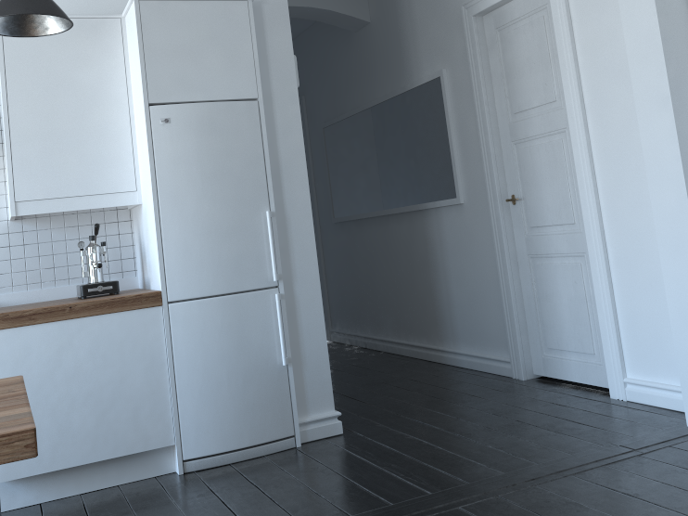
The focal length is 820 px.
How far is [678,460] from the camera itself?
338 centimetres

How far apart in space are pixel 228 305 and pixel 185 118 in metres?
0.97

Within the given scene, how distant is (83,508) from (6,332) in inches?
33.4

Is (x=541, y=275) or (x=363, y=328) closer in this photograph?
(x=541, y=275)

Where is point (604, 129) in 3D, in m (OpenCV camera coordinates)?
(1.38, -0.68, 4.27)

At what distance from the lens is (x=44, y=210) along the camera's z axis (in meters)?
4.18

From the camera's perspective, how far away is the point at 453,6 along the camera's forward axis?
542cm

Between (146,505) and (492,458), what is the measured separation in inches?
59.3

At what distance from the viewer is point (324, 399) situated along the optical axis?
4.49 meters

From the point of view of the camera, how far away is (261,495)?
3.64 metres

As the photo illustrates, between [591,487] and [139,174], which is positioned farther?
[139,174]

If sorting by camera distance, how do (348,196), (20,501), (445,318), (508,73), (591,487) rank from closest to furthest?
(591,487) < (20,501) < (508,73) < (445,318) < (348,196)

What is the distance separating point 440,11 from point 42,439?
12.1ft

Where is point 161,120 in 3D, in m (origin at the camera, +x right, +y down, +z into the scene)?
(-0.92, -0.69, 4.08)

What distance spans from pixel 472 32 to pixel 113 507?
3465 millimetres

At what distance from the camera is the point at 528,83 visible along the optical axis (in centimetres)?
489

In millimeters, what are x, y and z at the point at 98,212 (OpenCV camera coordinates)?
(-1388, -257, 4645)

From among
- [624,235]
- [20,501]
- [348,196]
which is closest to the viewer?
[20,501]

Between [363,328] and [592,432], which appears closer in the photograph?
[592,432]

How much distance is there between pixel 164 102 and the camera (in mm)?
4096

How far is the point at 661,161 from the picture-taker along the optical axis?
3.68 metres

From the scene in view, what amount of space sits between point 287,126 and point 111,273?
1.30m

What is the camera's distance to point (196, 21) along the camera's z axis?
13.6ft
